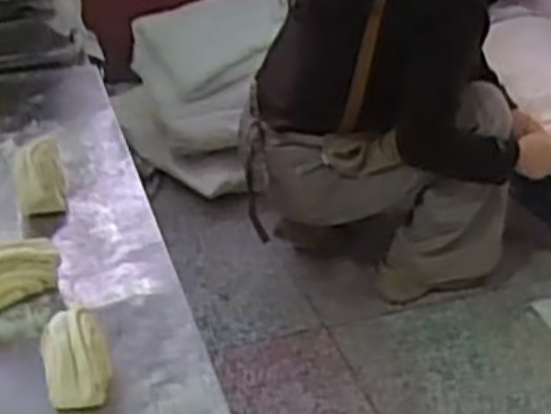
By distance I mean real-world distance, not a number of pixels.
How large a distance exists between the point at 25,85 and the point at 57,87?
1.59 inches

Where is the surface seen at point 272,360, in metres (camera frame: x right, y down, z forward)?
(-0.007, 0.307, 1.896)

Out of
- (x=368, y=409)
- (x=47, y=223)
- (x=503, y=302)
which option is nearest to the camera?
(x=47, y=223)

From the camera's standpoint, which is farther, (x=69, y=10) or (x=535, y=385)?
(x=535, y=385)

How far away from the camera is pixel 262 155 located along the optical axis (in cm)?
194.0

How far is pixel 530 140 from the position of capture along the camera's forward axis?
1892 mm

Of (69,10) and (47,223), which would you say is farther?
(69,10)

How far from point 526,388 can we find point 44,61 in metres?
1.141

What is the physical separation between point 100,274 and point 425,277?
4.068 ft

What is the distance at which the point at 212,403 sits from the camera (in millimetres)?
748

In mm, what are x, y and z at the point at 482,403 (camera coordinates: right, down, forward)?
(397, 377, 1819)

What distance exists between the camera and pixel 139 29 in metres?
2.766

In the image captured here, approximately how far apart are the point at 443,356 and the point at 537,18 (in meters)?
0.989

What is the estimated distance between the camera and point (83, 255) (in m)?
0.905

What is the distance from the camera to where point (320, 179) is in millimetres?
1860

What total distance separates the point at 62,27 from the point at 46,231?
42.5cm

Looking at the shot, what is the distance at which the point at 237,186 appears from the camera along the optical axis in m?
2.400

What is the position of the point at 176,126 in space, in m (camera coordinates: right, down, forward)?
(-0.261, -0.212, 2.520)

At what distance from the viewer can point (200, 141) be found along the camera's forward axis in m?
2.509

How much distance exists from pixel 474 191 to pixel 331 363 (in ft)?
1.449

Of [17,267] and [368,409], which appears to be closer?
[17,267]

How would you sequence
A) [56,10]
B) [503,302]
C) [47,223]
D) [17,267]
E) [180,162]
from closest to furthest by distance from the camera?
[17,267], [47,223], [56,10], [503,302], [180,162]

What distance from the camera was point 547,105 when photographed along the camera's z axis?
2.115 metres
